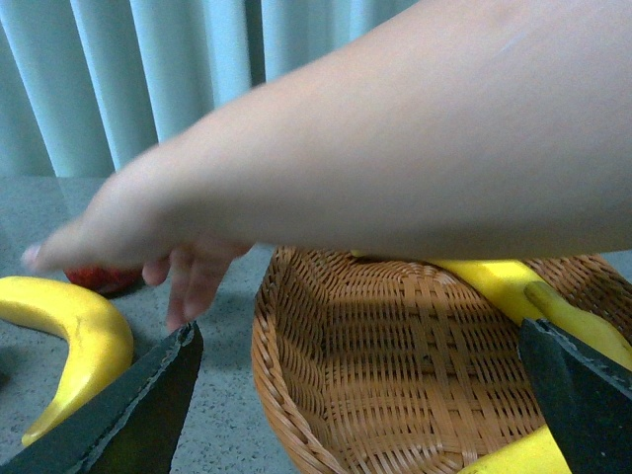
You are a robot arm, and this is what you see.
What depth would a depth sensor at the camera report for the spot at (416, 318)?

~12.8 inches

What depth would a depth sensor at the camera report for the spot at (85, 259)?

~7.4 inches

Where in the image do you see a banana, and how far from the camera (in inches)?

(79, 336), 10.7 inches

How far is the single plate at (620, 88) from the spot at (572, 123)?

not visible

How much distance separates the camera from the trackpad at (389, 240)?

not visible

